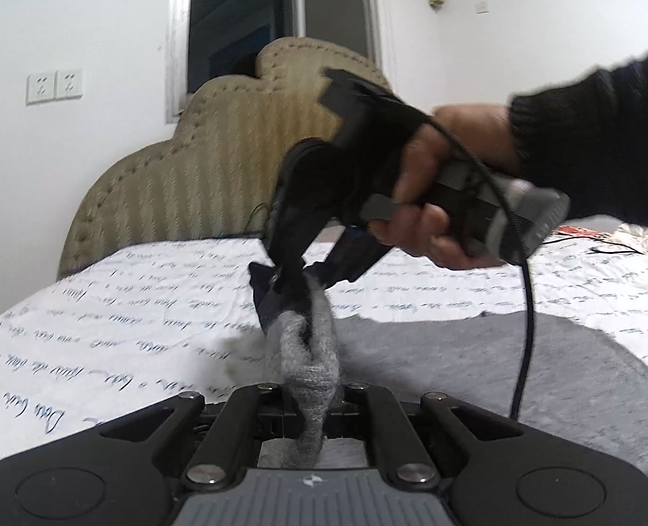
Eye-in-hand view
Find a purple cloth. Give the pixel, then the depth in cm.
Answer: I can't answer that: there isn't a purple cloth in the photo.
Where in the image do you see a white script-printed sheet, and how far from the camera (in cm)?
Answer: x=77, y=348, 30.7 centimetres
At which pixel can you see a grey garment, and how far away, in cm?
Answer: x=459, y=362, 26.1 centimetres
